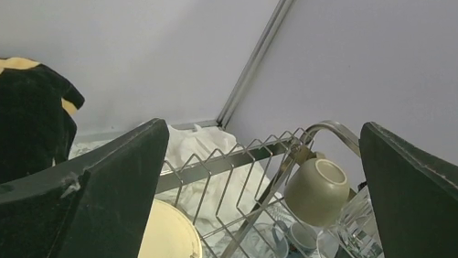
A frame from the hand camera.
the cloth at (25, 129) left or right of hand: Left
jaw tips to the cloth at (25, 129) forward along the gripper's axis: 163 mm
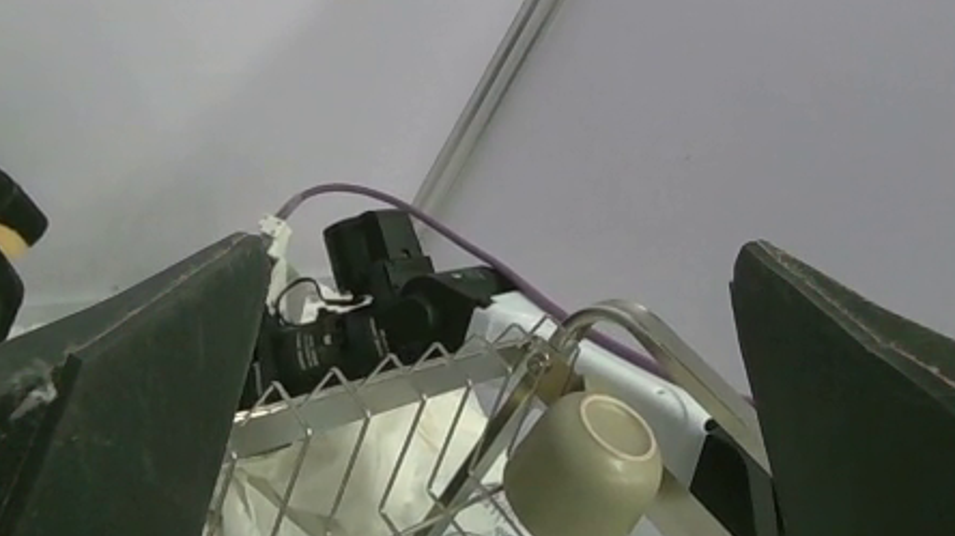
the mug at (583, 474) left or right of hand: Right
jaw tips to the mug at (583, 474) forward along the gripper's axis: 45 mm
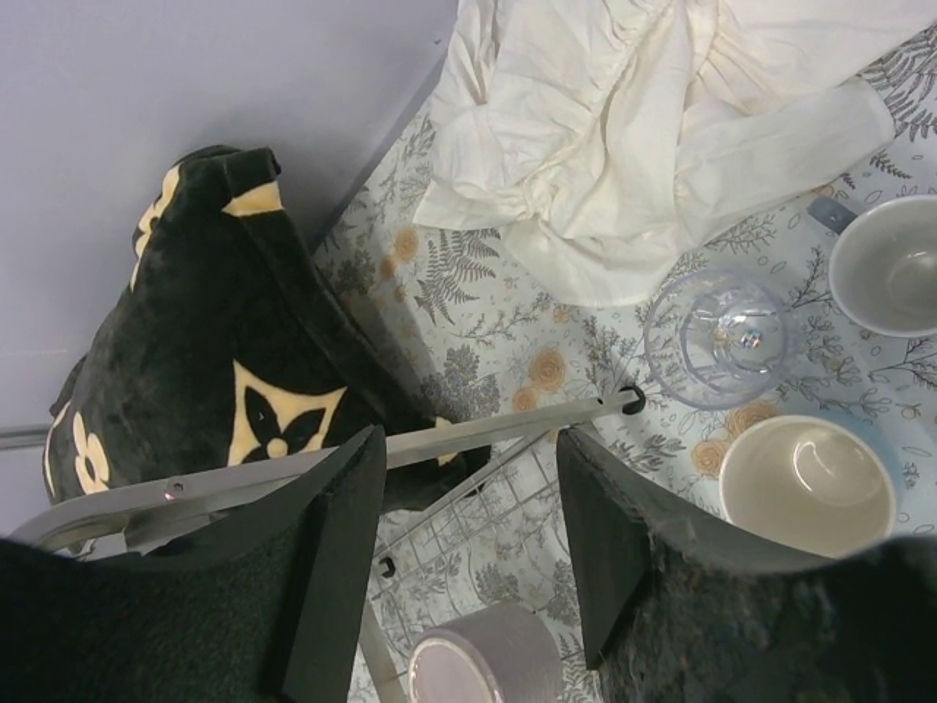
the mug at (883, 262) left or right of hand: Right
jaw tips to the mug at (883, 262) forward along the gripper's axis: 176 mm
